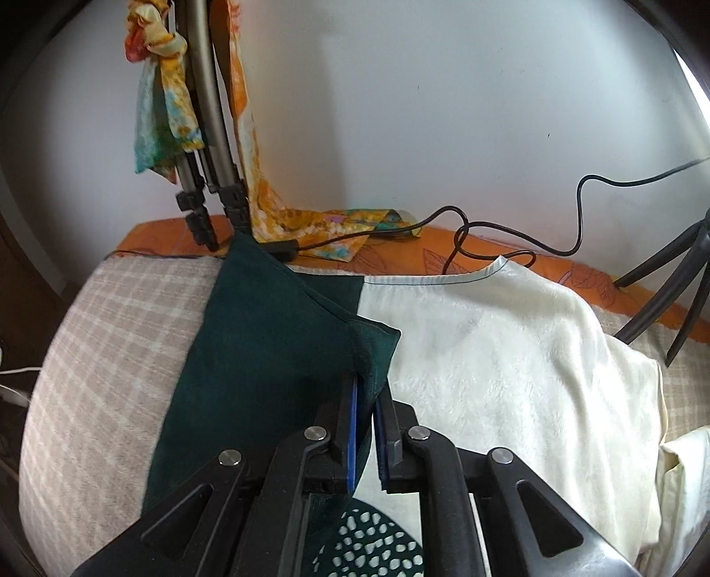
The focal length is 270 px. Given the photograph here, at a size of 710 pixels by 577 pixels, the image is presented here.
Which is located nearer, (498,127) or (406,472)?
(406,472)

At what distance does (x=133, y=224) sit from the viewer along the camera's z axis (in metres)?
0.335

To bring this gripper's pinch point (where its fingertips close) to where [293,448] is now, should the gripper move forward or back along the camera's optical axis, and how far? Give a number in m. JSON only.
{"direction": "back", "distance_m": 0.062}

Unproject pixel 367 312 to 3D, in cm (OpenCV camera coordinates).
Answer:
(0.8, 0.6, 20.6)

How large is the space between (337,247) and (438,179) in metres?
0.111

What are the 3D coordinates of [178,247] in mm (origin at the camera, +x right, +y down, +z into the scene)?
(-218, -71, 278)

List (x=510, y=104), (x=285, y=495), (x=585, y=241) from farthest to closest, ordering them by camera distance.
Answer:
(x=585, y=241) > (x=510, y=104) > (x=285, y=495)

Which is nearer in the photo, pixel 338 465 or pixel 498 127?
pixel 338 465

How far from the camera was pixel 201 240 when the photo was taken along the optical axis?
9.54 inches

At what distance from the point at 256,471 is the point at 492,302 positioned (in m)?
0.191

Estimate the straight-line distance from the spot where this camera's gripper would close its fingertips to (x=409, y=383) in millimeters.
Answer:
57

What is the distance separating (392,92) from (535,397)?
251 mm

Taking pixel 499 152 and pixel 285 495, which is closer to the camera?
pixel 285 495

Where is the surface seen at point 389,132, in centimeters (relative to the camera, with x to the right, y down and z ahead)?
(2.7, -14.3, 19.3)

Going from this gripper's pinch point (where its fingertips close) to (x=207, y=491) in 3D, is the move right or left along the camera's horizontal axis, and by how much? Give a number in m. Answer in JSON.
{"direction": "left", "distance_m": 0.040}

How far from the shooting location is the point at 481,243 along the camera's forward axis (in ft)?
0.849

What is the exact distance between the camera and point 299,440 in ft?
0.233

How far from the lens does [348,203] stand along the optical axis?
257mm

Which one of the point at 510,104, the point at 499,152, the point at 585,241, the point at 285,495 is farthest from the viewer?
the point at 585,241

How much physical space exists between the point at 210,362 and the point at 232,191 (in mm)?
139

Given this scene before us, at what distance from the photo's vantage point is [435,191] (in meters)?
0.231

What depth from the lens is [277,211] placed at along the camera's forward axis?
10.36 inches

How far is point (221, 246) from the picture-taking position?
259 mm

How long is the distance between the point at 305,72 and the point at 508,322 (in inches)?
10.08

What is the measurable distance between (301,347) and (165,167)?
0.613 ft

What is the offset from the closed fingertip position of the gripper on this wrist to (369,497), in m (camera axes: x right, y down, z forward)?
(0.006, 0.073, 0.000)

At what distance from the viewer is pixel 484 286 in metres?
0.191
